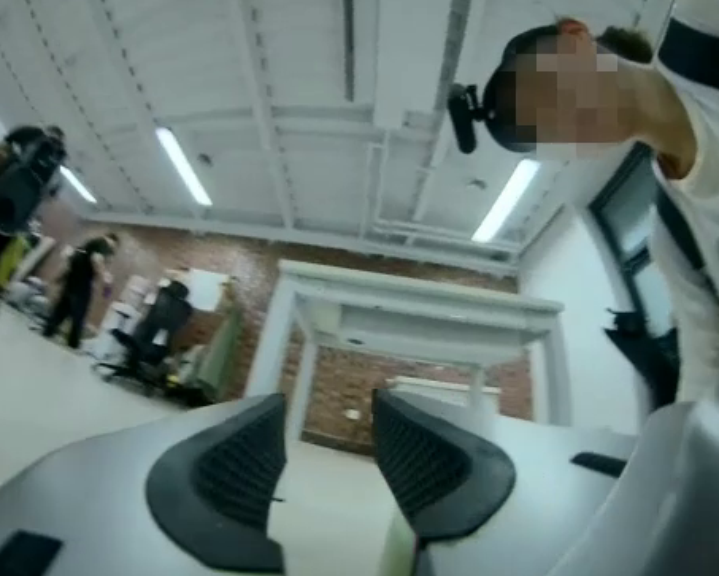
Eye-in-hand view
Seen from the camera, the surface at (308, 378) lies at a depth of 0.97m.
The segment joining the surface at (189, 386) and the surface at (262, 240) has a length of 2.21m.
In camera coordinates, the surface at (262, 240) has a depth of 3.28m.
